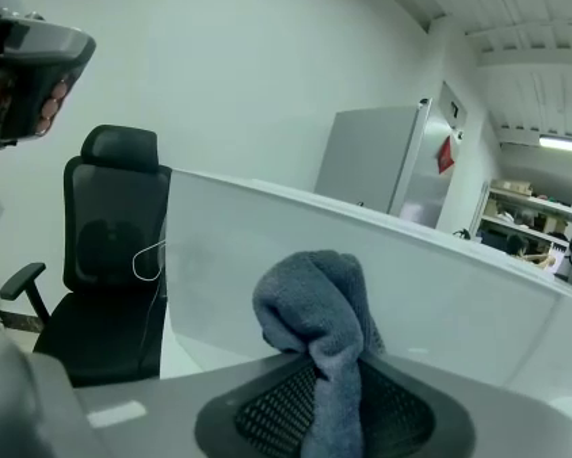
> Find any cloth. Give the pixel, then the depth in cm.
[321, 369], 8.1 centimetres
